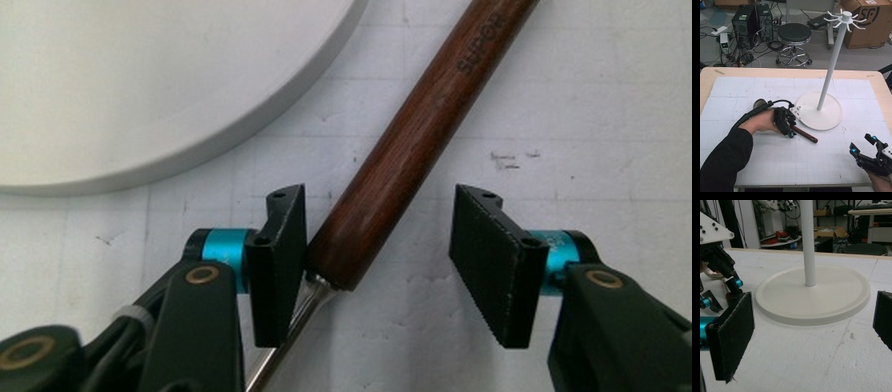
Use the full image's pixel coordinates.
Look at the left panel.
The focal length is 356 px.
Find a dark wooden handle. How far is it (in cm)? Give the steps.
Position in the image: (417, 137)
Opposite edges: (395, 118), (443, 149)
Apparent size = sqrt((443 - 395)^2 + (149 - 118)^2) = 57 px
Physical size: about 1.6 cm
Distance from the camera = focal length * physical size / apparent size = 356 * 1.6 / 57 = 10.0 cm
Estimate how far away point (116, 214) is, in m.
0.110
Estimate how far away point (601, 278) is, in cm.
6.4
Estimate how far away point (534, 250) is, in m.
0.065
